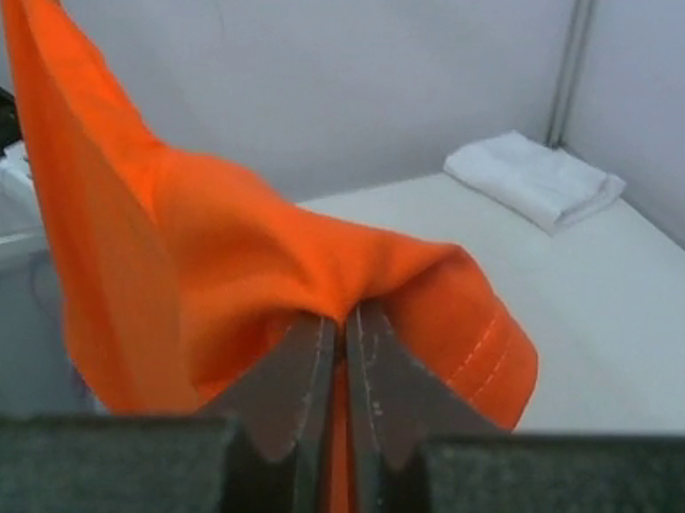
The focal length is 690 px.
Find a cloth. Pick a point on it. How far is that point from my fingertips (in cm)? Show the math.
Where the fingertips would meet: at (336, 307), depth ~ 14.9 cm
Cloth: at (540, 181), depth ~ 109.3 cm
Ahead = object depth - fingertip depth = 109.3 - 14.9 = 94.4 cm
Right of the fingertips ~ 31.3 cm
Down from the fingertips ~ -8.7 cm
Distance = sqrt(ahead**2 + right**2 + down**2) = sqrt(94.4**2 + 31.3**2 + (-8.7)**2) = 99.8 cm
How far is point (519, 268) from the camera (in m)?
0.98
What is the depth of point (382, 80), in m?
1.10
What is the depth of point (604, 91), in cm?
116.1
